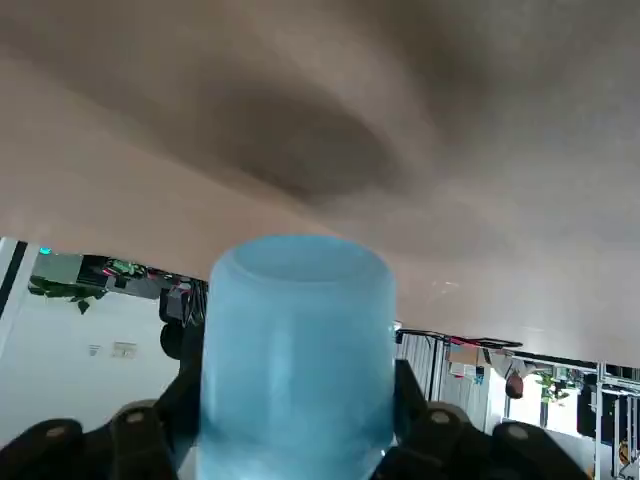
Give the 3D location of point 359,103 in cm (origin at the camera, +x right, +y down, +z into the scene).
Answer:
(0.7, -2.8, 7.7)

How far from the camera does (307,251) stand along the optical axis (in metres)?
0.119

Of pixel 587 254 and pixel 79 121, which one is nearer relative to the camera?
pixel 79 121

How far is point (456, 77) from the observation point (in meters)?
0.066

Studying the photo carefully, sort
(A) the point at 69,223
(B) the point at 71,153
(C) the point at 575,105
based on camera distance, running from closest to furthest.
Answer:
(C) the point at 575,105, (B) the point at 71,153, (A) the point at 69,223

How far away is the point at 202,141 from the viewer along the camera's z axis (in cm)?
10.8

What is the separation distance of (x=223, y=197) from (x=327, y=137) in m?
0.077

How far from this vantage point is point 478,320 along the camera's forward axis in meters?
0.485

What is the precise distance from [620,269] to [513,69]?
135 mm

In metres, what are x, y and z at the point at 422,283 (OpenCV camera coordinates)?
(0.072, 0.027, 0.276)

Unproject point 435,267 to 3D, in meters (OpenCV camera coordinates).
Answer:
(0.063, 0.012, 0.214)

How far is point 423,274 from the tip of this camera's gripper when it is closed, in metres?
0.116

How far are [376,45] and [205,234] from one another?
204 mm

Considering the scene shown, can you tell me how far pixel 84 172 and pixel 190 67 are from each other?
0.110 m

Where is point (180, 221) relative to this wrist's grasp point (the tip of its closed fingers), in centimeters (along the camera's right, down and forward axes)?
(-7.3, -6.4, 6.6)

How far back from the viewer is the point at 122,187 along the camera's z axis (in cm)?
17.1

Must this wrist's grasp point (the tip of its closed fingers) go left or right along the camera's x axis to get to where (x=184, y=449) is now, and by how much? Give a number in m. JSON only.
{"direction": "left", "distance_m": 0.034}

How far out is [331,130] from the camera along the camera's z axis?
0.293 ft

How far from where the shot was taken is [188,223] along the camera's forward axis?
0.725ft

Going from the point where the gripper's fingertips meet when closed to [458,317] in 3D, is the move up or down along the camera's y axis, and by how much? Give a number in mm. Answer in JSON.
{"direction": "down", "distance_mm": 40}

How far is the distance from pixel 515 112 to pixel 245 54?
0.164 ft

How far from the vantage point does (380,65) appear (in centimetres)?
6.5

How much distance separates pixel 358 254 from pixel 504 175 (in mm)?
46

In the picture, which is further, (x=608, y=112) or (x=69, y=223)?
(x=69, y=223)

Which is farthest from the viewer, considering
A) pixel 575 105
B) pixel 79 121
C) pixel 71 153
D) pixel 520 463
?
pixel 71 153

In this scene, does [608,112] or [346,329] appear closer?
[608,112]

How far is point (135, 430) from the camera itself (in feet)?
0.315
